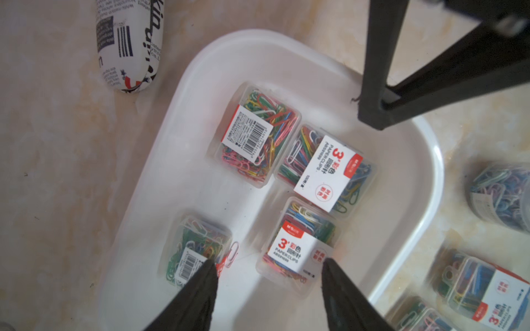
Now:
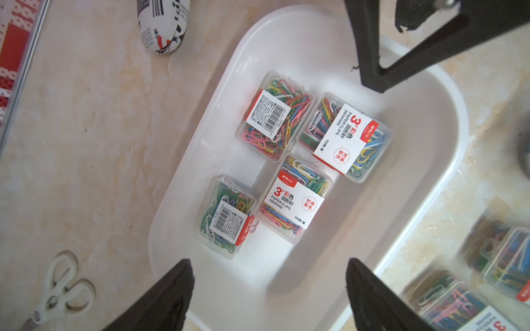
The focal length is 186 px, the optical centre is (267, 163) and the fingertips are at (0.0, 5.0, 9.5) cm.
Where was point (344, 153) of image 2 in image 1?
[326, 190]
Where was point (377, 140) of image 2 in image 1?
[362, 172]
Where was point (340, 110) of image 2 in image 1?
[321, 142]
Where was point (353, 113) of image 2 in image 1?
[335, 146]
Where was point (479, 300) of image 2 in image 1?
[446, 323]
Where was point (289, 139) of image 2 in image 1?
[272, 163]
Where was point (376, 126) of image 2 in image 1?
[360, 160]
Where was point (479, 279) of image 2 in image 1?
[442, 300]
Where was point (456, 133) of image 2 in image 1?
[432, 180]
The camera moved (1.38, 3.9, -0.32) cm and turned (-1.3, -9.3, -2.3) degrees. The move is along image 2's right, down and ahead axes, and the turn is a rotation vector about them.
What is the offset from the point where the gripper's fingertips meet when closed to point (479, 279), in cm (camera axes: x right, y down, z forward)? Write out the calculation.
Same point in image 1: (442, 300)
Lens distortion: small
Without the rotation = (442, 300) rotated by (1.3, 9.3, 2.3) degrees = (498, 328)
Parallax in y = 328 - 279 = 49 px
Pixels from centre = 328 - 163 = 165 px
Depth = (focal length * move down - pixels from centre * move ahead) / parallax = (186 * 3.9 - 165 * (-0.32)) / 49 = (725.4 - (-52.8)) / 49 = 778.2 / 49 = 15.9 cm
Right of the camera ~ 18.1 cm
Down from the camera ~ 9.3 cm
Offset = (right, down, depth) - fingertips = (18.1, 9.3, 15.9) - (0.0, 5.0, 9.5) = (18.1, 4.3, 6.4) cm
Between the fingers? no
